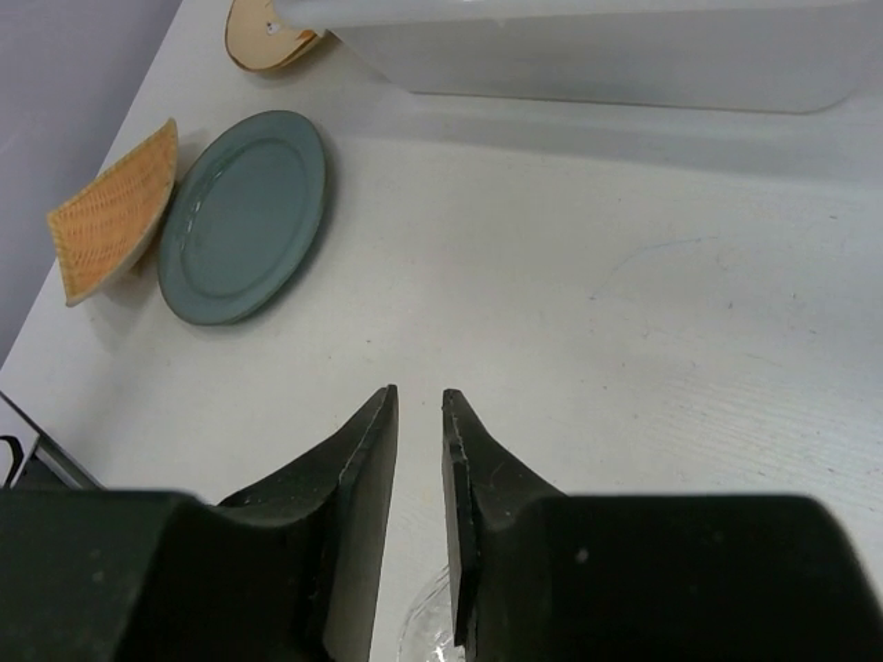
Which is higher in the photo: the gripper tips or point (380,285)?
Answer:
point (380,285)
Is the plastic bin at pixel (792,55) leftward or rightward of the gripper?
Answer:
right
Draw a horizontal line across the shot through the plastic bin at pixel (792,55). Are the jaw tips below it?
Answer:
yes
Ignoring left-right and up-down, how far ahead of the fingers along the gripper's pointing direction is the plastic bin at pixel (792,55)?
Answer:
approx. 18.6 centimeters
